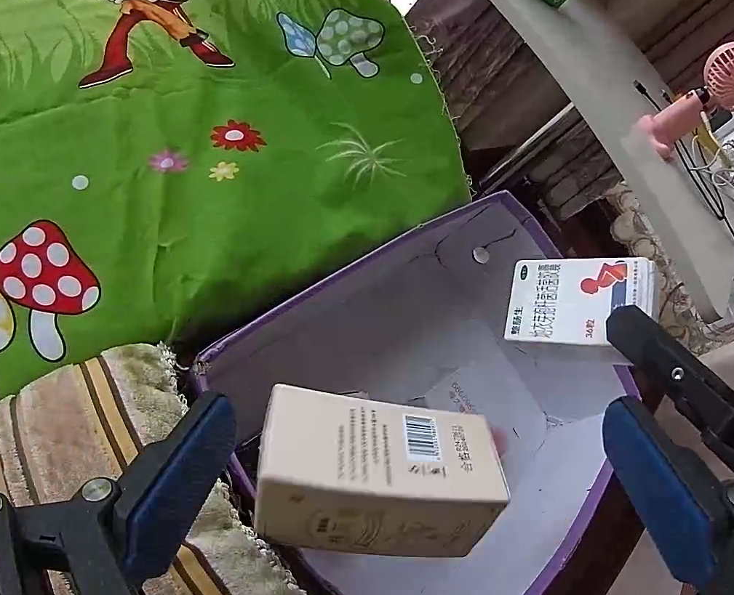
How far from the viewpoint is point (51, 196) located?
0.20 meters

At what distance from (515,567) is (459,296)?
268 mm

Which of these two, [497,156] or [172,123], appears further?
[497,156]

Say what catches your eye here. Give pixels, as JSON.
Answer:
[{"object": "striped plush cover", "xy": [62, 492]}, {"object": "barcode", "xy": [422, 439]}]

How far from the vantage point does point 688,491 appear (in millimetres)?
63

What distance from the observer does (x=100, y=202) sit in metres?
0.21

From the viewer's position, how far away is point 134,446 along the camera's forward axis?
0.14m

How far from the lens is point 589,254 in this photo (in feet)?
5.05

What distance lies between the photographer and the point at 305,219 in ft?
0.88

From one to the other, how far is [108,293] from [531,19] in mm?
467

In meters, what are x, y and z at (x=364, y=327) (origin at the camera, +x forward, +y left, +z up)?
(0.380, 0.002, -0.025)

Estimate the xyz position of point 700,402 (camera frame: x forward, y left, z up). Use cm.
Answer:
(11.9, -11.2, -3.9)

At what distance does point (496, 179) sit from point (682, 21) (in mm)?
847

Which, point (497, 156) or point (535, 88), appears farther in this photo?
point (497, 156)

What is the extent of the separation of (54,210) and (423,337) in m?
0.32

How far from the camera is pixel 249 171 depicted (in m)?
0.26

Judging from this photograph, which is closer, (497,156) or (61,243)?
(61,243)

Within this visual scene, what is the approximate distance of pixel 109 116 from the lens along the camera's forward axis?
0.23m
